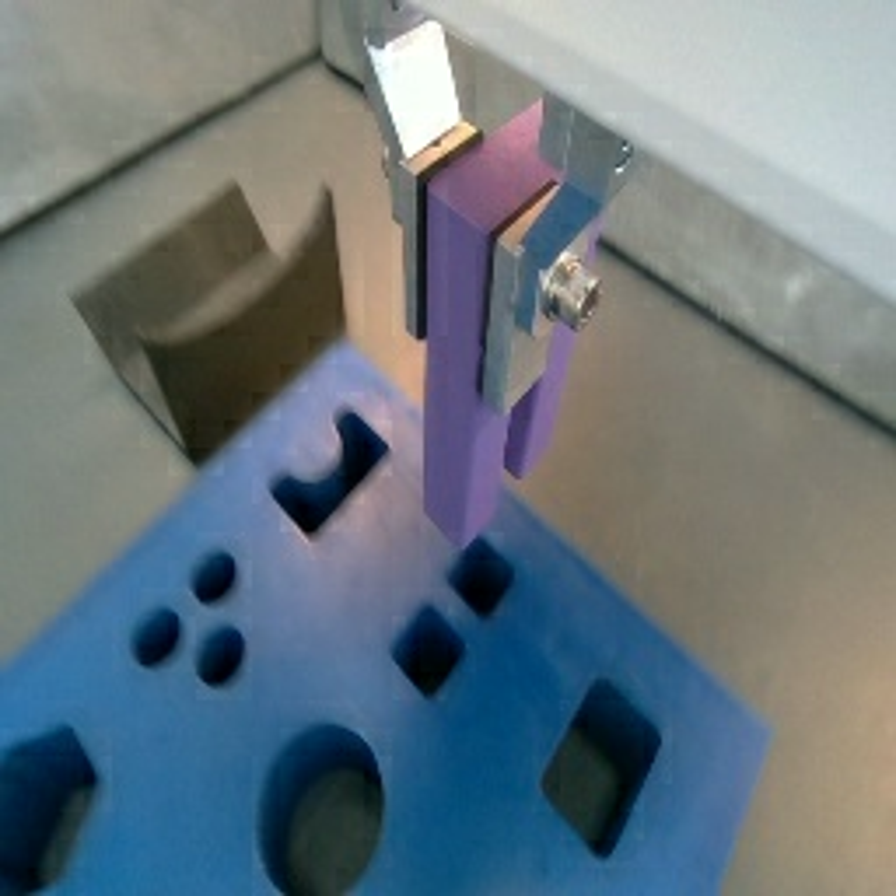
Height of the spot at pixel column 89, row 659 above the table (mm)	49
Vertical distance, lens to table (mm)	250
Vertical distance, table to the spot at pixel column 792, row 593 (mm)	0
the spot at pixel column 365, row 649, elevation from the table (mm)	49
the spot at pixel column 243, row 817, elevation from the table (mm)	49
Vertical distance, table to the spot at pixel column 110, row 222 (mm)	0
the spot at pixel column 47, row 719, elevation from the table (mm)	49
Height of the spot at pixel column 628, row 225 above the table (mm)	16
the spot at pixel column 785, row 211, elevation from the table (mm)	213
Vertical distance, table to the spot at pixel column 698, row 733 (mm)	49
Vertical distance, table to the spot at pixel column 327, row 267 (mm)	39
